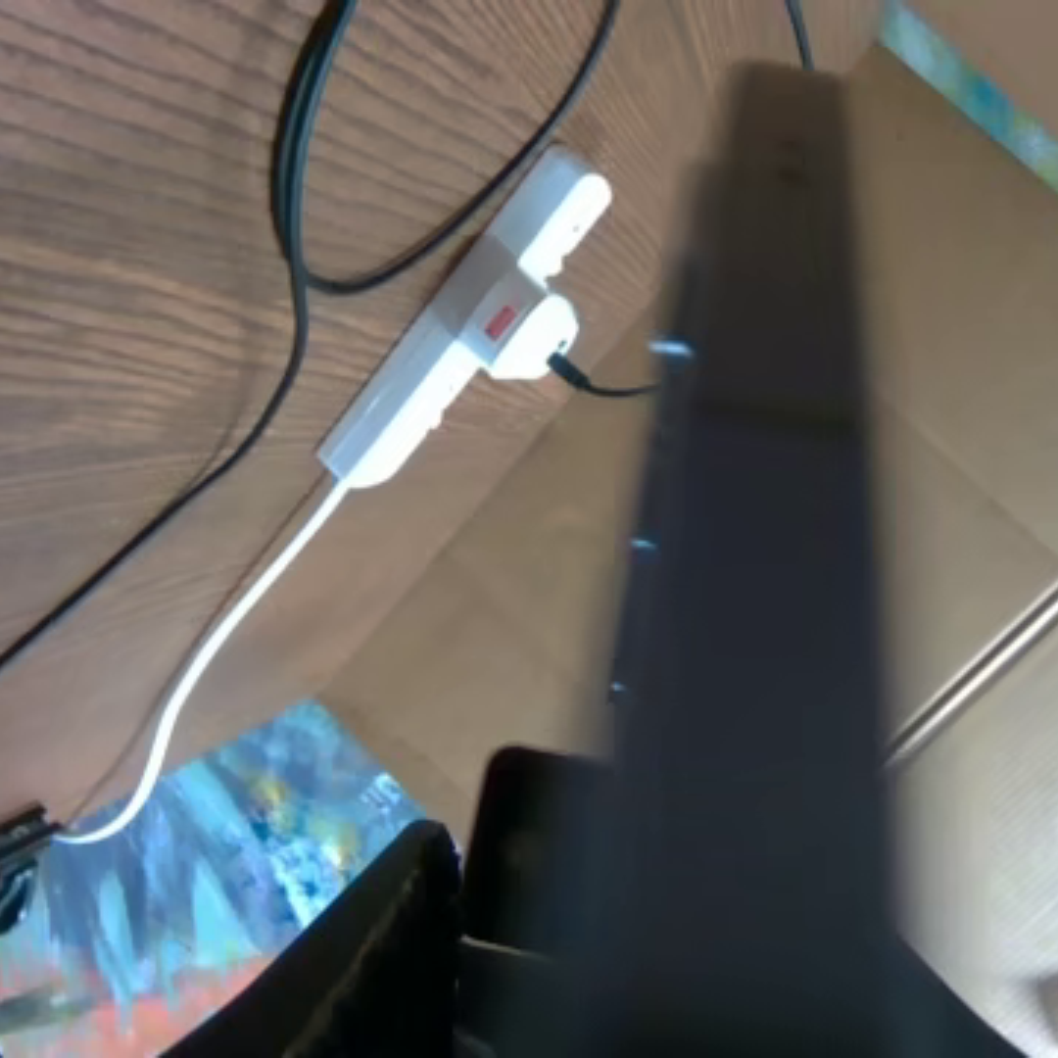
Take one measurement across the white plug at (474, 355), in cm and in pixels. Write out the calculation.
Real span ≈ 20.0 cm
Endpoints: (377, 483), (607, 184)
Span in the image = √((607 - 377)² + (483 - 184)²) = 377 px
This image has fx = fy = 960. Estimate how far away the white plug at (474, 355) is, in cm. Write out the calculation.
Depth = focal length × real span / span in the image = 960 × 20.0 / 377 = 50.9 cm
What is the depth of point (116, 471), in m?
0.366
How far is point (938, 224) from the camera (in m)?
0.790
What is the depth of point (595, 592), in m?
0.898
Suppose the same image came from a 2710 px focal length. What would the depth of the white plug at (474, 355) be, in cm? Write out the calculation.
Depth = focal length × real span / span in the image = 2710 × 20.0 / 377 = 143.8 cm
